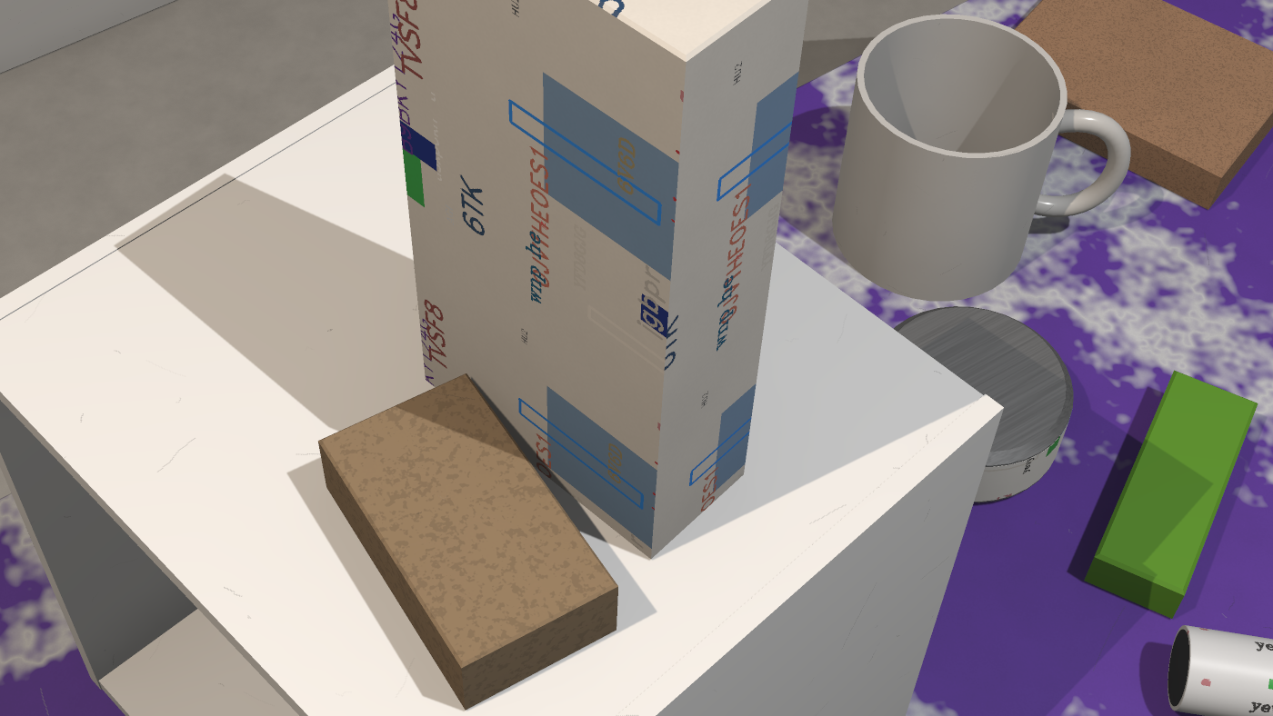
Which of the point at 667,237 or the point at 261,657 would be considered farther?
the point at 261,657

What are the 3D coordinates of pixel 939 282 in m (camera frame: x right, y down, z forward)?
(0.138, -0.034, 0.812)

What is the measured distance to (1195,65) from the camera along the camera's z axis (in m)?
0.893

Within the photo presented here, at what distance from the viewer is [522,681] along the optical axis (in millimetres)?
460

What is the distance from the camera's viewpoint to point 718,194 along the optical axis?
1.270 ft

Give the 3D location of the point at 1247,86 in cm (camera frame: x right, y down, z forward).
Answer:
(30.3, -13.4, 88.5)

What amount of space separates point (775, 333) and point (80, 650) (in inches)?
12.05

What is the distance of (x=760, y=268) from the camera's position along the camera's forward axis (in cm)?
42.8

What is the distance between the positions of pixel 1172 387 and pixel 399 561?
16.93 inches

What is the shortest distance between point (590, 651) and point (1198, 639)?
0.311 metres

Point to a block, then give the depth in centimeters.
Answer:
(1172, 494), 73.3 centimeters

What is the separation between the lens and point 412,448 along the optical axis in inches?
18.71

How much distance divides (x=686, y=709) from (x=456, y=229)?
139 mm

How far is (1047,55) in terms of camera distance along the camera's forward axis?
2.595ft

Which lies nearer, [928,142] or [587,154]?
[587,154]

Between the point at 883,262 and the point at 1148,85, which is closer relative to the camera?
the point at 883,262

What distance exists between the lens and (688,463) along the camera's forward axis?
0.464m

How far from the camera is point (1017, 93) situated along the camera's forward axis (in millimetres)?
818
